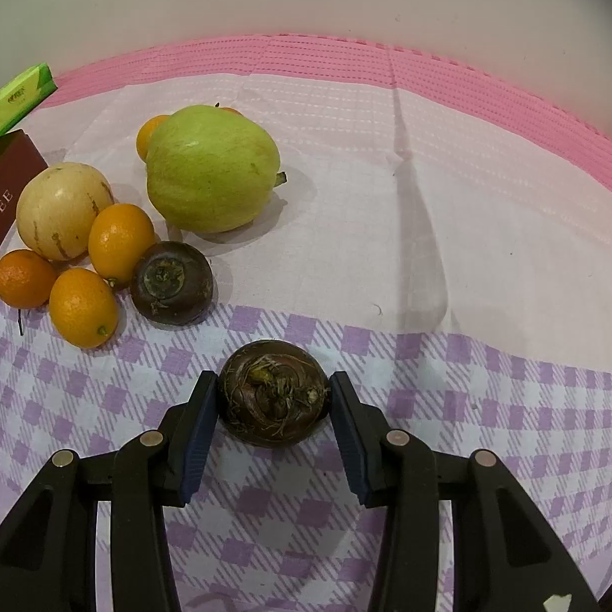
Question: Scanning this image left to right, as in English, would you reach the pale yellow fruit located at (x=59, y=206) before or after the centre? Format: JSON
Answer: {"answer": "before"}

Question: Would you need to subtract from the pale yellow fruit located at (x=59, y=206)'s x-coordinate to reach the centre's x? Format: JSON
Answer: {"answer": "no"}

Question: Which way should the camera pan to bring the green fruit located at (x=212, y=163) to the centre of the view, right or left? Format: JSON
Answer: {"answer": "left"}

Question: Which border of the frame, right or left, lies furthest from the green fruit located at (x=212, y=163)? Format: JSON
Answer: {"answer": "right"}

